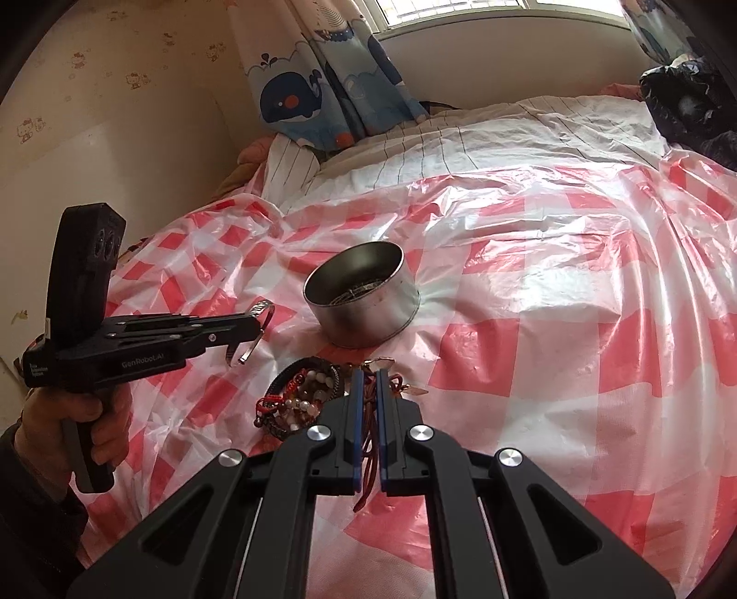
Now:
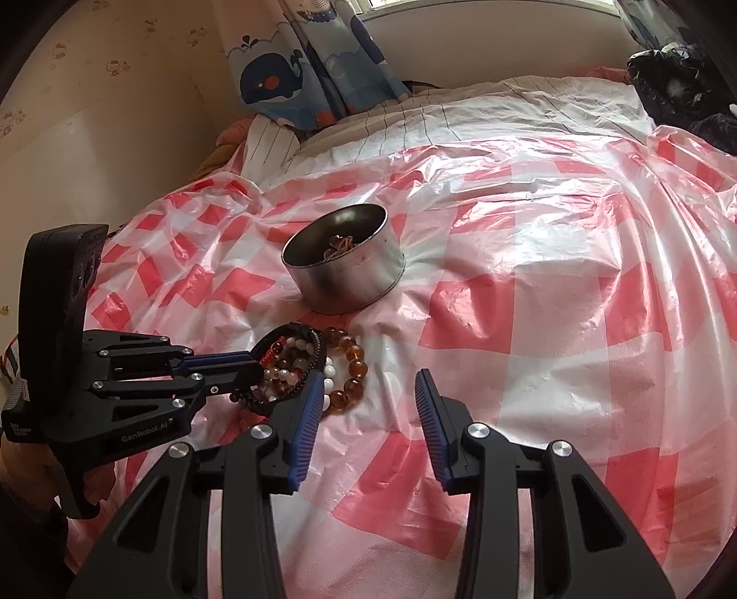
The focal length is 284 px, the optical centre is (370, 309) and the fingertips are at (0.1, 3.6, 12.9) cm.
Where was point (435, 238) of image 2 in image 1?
[449, 277]
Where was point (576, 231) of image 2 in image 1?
[581, 275]
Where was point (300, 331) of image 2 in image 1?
[320, 365]
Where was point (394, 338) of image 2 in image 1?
[407, 377]
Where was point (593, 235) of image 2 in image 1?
[598, 278]
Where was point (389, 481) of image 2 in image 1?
[395, 505]
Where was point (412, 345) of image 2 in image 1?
[423, 385]
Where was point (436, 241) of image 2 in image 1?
[450, 281]
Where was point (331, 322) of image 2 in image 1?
[349, 357]
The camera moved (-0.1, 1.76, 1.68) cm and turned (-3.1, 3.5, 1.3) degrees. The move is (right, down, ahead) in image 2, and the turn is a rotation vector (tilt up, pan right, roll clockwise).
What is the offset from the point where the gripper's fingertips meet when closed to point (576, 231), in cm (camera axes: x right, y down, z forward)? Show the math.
Match in image 1: (581, 275)
Lens distortion: too large to triangulate
Depth by eye ~ 16.2 cm
Right of the camera ~ 15.0 cm
Down from the camera ~ -5.6 cm
From the fingertips = (right, down, depth) - fingertips = (15.0, -5.6, 16.2) - (0.1, 3.6, 12.9) = (14.9, -9.2, 3.3) cm
If I closed now, would that point be between the fingertips? no
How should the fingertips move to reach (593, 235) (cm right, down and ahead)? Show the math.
Match in image 1: (598, 278)
Lens distortion: too large to triangulate
Depth by eye ~ 15.2 cm
Right of the camera ~ 16.0 cm
Down from the camera ~ -5.3 cm
From the fingertips = (right, down, depth) - fingertips = (16.0, -5.3, 15.2) - (0.1, 3.6, 12.9) = (15.9, -8.9, 2.3) cm
If I closed now, would that point be between the fingertips? no
